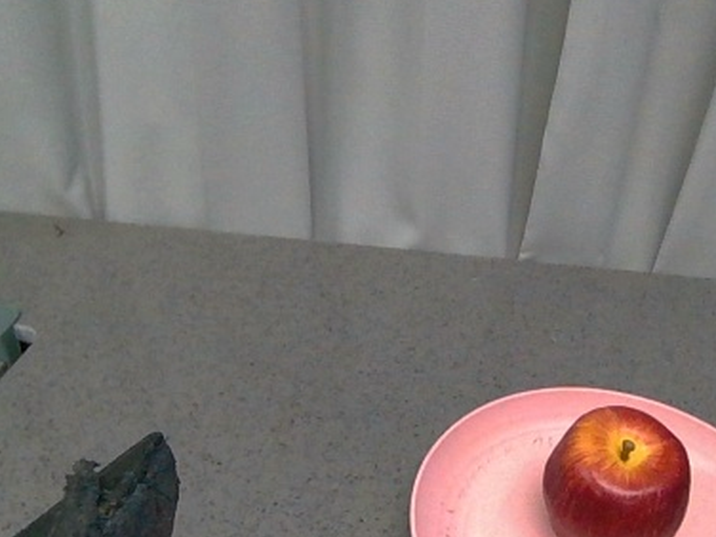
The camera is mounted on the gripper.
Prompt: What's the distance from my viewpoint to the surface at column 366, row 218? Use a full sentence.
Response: Looking through the camera, the surface at column 366, row 218 is about 748 millimeters away.

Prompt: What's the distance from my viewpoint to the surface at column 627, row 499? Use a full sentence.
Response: Looking through the camera, the surface at column 627, row 499 is about 369 millimeters away.

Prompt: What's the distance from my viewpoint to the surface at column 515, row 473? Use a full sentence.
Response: Looking through the camera, the surface at column 515, row 473 is about 463 millimeters away.

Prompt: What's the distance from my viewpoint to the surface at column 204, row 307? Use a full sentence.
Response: Looking through the camera, the surface at column 204, row 307 is about 652 millimeters away.

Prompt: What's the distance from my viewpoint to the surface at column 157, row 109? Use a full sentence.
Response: Looking through the camera, the surface at column 157, row 109 is about 728 millimeters away.

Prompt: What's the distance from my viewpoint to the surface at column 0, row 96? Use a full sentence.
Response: Looking through the camera, the surface at column 0, row 96 is about 747 millimeters away.

